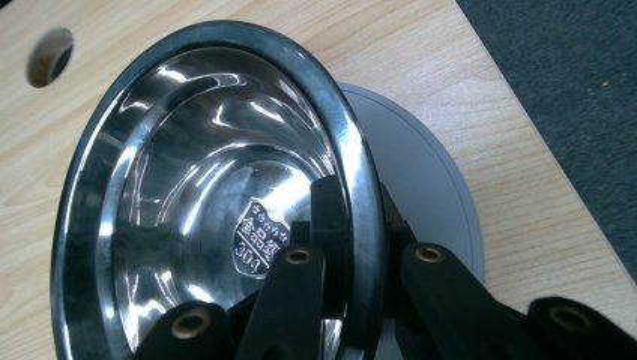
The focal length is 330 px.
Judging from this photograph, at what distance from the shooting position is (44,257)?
20.8cm

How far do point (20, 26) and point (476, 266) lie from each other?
37.1cm

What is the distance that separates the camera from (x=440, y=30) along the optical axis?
148mm

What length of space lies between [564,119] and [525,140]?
0.70m

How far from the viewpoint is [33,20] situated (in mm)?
262

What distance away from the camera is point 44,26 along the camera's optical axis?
25.5cm

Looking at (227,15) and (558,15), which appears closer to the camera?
(227,15)

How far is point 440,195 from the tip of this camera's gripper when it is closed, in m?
0.05

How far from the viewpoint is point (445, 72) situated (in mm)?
144

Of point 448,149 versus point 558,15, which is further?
point 558,15

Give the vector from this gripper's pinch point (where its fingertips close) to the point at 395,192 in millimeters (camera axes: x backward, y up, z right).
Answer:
(-27, 1, 24)

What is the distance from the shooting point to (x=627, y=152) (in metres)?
0.62

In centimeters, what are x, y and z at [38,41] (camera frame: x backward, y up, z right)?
(-25.4, 10.9, -21.9)

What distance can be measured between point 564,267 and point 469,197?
0.130ft

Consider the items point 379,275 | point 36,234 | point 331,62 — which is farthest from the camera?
point 36,234

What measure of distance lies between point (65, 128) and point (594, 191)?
32.28 inches

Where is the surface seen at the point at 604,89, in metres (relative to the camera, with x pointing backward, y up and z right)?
(-0.654, 0.183, 0.578)

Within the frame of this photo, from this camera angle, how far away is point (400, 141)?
14.2 centimetres

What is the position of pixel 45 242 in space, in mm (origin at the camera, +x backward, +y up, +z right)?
(-210, -41, -177)

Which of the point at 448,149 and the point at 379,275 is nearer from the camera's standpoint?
the point at 379,275

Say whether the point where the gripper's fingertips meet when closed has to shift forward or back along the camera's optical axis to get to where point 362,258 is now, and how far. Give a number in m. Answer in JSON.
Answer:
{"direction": "back", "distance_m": 0.037}

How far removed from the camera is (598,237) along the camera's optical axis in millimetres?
115

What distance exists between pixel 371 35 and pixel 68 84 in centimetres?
21.6

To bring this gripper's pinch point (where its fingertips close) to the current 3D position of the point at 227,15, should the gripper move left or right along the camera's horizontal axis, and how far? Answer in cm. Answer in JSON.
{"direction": "left", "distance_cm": 6.3}

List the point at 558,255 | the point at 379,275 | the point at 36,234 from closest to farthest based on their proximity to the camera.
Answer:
1. the point at 379,275
2. the point at 558,255
3. the point at 36,234

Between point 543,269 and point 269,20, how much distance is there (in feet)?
0.58

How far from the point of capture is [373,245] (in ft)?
0.25
